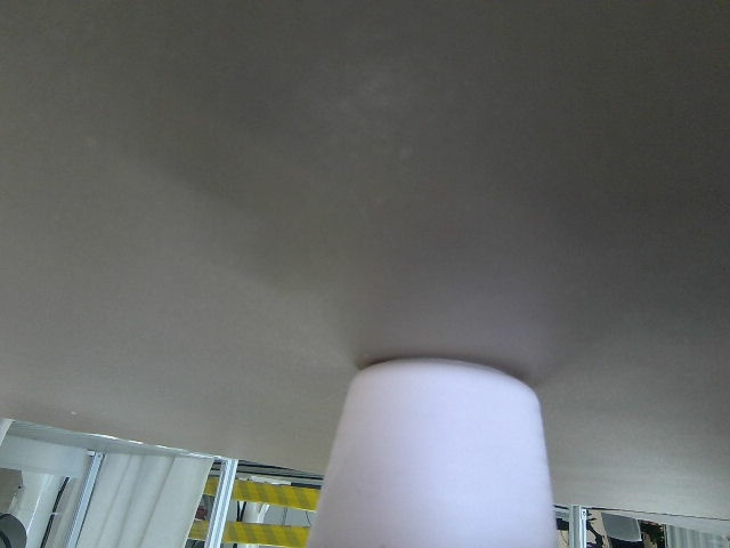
**What's the depth of point <591, 323> in this frame?
A. 11.1 cm
B. 20.8 cm
C. 73.6 cm
D. 39.1 cm**
A

**Say the depth of point <660, 348>.
A. 7.8 cm
B. 11.9 cm
C. 5.1 cm**
B

**What's nearer the camera in this picture, point <354, 351> or point <235, 158>?
A. point <235, 158>
B. point <354, 351>**
A

**How much larger is the depth of point <526, 437> than that of point <592, 241>?
A. 3.8 cm
B. 6.2 cm**
B

**Please report the distance between the lens and point <54, 311>.
A. 15.6 cm
B. 31.2 cm
C. 22.1 cm**
A

**What's the straight distance from point <660, 348> over to point <526, 437>?
A. 0.9 cm
B. 4.2 cm
C. 2.0 cm**
B

